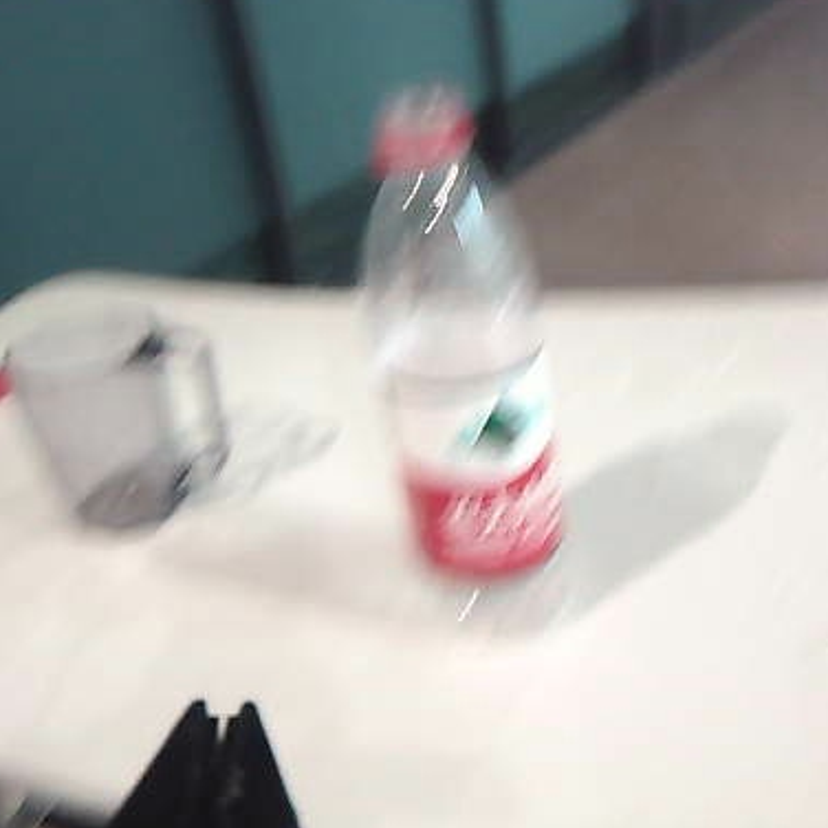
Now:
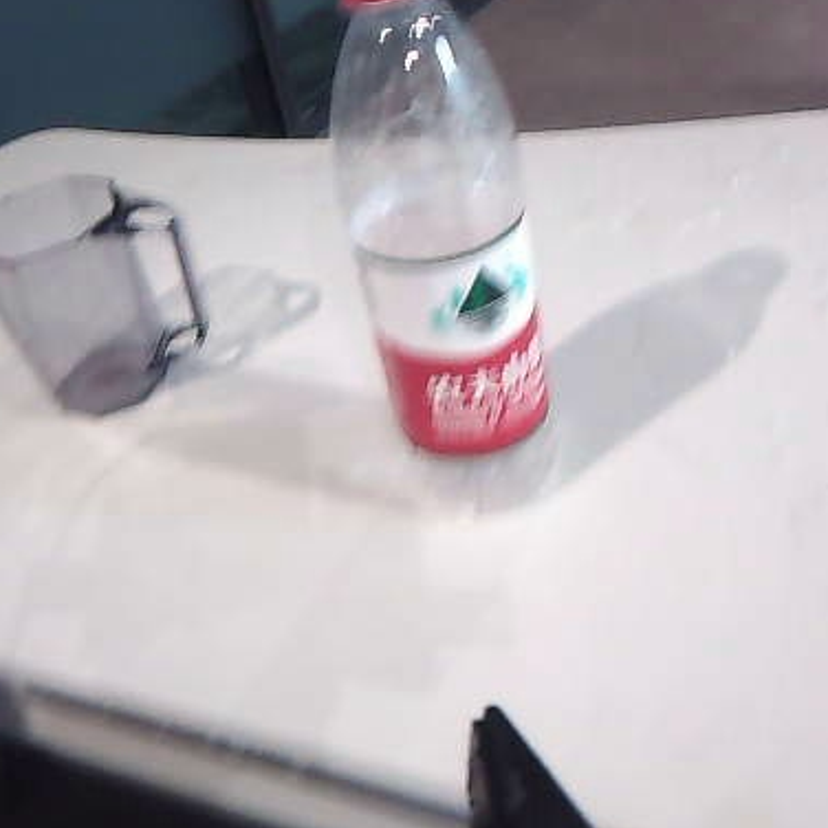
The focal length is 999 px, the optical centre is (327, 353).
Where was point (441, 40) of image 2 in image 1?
[472, 187]
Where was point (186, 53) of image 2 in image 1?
[210, 220]
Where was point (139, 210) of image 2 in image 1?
[176, 335]
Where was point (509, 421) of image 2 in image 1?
[526, 543]
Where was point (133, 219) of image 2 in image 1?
[169, 343]
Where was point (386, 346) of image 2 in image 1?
[408, 467]
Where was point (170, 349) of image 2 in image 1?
[192, 472]
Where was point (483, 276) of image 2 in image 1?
[501, 406]
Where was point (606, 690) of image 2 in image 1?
[620, 817]
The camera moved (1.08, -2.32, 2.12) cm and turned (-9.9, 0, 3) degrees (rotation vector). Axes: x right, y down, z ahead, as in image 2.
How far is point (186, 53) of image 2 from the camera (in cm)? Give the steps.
In image 1: (210, 220)
Lens distortion: small
Corrected for the turn = (210, 220) rotated by (9.9, 0, -3) degrees = (194, 45)
Shift in x = 194 - 186 = 8 px, too small to triangulate
Estimated depth ≈ 195.1 cm
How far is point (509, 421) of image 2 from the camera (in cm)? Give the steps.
In image 1: (526, 543)
Lens distortion: small
Corrected for the turn = (526, 543) rotated by (9.9, 0, -3) degrees = (528, 358)
Shift in y = 358 - 421 = -63 px
Pixels from centre = 358 - 353 = 5 px
Depth = (focal length × move down - pixels from centre × move ahead) / shift = (999 × (-2.32) - 5 × 2.12) / (-63) = (-2317.68 - 10.6) / (-63) = -2328.28 / (-63) = 37.0 cm
